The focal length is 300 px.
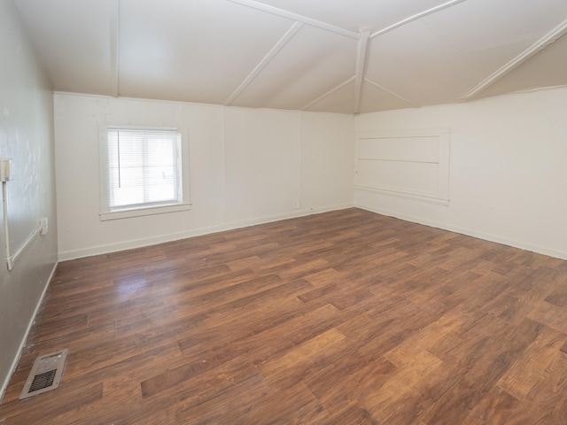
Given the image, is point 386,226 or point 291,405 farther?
point 386,226

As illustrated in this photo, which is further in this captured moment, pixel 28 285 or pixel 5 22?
pixel 28 285

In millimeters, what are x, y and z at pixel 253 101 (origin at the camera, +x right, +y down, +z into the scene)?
(-419, -1569, 4281)

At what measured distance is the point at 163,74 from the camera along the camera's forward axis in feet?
10.4

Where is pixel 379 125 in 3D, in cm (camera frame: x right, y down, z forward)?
(170, -155, 538)

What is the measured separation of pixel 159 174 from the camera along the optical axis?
4.01 m

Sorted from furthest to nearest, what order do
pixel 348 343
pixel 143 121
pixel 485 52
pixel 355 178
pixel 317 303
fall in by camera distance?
pixel 355 178, pixel 143 121, pixel 485 52, pixel 317 303, pixel 348 343

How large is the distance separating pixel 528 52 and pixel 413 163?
223 centimetres

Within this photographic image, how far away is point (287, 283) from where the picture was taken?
9.05ft

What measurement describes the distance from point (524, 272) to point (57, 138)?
5.02 meters

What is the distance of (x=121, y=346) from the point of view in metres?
1.89

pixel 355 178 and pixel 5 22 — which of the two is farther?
pixel 355 178

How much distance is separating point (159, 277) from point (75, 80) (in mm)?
2139

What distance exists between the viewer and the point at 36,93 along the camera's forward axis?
2.42 m

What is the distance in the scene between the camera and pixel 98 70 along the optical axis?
2.91 m

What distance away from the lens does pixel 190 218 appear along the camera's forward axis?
422 cm

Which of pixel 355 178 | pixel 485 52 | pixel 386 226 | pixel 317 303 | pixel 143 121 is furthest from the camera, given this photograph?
pixel 355 178

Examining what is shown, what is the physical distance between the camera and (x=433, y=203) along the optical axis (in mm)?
4691

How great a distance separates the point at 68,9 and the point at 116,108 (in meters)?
1.51

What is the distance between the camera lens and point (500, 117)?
3775mm

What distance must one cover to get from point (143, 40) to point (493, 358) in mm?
3421

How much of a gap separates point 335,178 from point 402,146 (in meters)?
1.30

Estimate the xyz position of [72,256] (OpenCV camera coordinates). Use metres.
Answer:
(-2.38, 0.49, 3.42)
